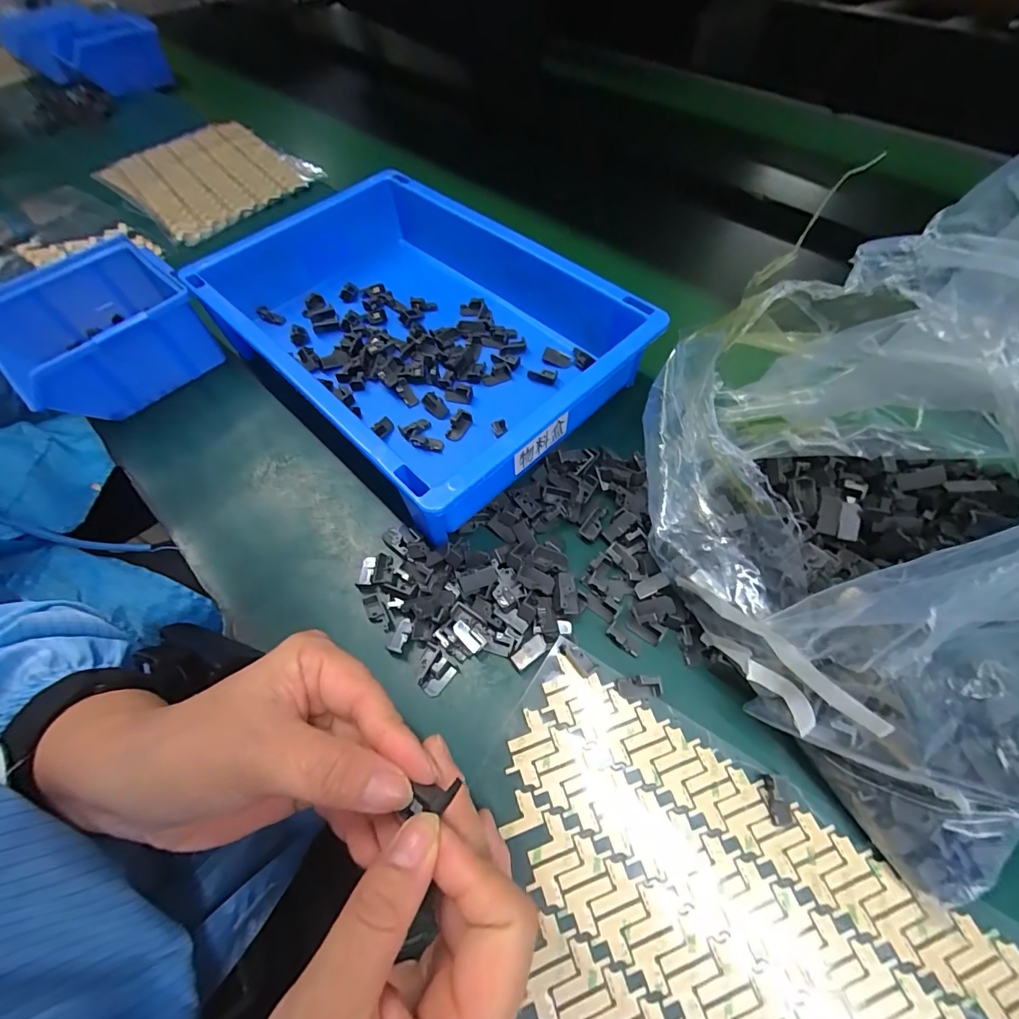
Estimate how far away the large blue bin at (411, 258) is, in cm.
34.6
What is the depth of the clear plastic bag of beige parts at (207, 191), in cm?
54.0
